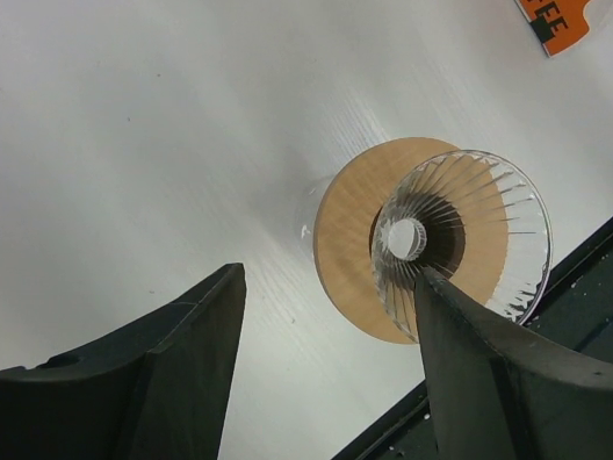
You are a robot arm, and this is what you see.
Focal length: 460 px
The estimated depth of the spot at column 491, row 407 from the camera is 8 cm.
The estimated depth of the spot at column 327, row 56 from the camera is 38 cm.
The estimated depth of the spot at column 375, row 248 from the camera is 25 cm.
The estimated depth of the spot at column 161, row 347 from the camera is 8 cm.
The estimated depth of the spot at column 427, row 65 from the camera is 40 cm.
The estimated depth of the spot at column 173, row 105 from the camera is 36 cm.
